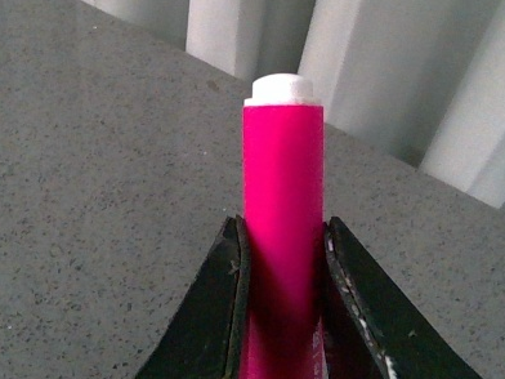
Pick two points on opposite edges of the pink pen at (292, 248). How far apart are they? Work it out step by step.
Real size ~ 1.2 cm
Edges: (251, 248), (321, 249)
Apparent size = sqrt((321 - 251)**2 + (249 - 248)**2) = 70 px
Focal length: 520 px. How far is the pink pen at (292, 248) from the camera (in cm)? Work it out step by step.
Distance = focal length * real size / apparent size = 520 * 1.2 / 70 = 8.9 cm
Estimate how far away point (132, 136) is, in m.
0.406
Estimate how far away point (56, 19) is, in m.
0.534
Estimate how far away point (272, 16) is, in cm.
46.8
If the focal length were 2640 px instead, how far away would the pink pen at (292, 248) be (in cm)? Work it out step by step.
Distance = focal length * real size / apparent size = 2640 * 1.2 / 70 = 45.3 cm
